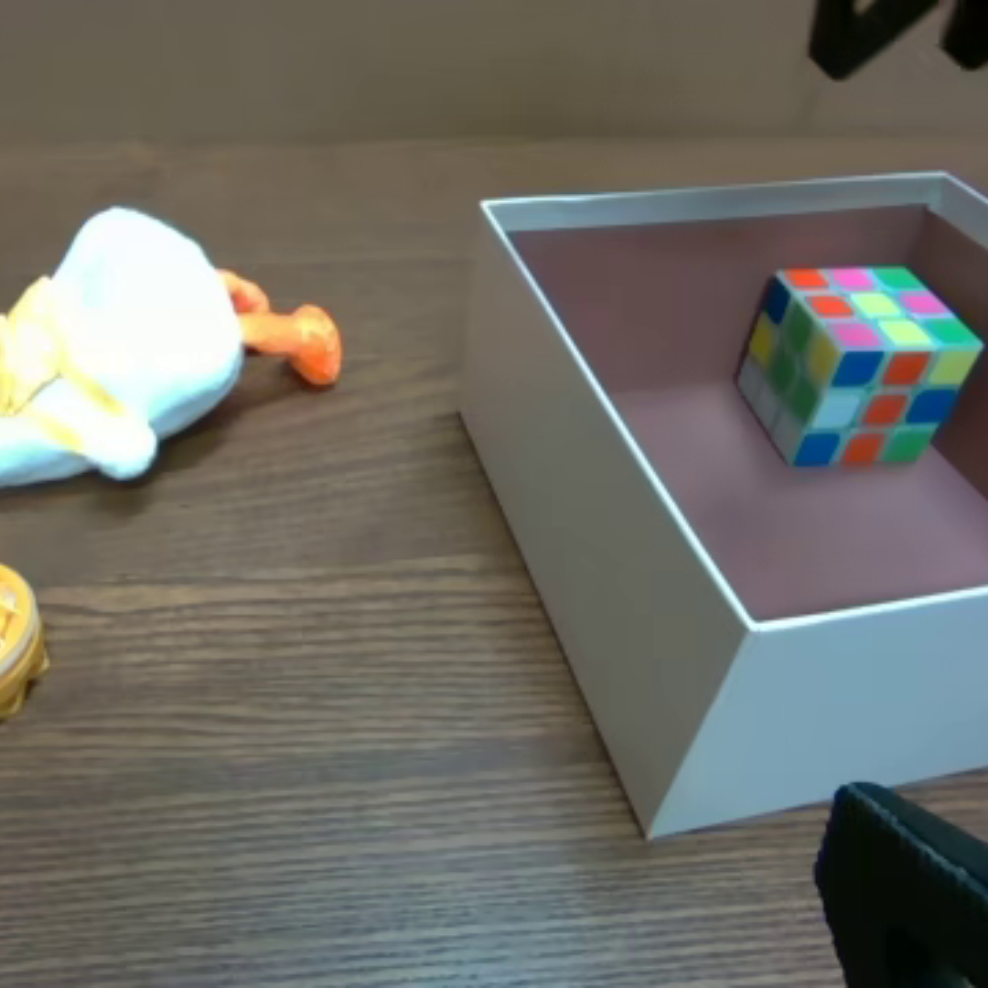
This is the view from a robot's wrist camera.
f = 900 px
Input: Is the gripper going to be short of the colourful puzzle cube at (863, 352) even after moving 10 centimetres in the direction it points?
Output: Yes.
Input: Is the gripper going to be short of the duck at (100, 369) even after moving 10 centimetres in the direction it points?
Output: Yes.
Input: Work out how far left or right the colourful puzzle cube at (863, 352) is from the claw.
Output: Right: 16.7 centimetres.
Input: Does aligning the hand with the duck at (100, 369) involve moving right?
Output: No.
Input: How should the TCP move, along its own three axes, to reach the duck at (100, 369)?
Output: Left: 9.9 centimetres; down: 2.2 centimetres; forward: 22.0 centimetres.
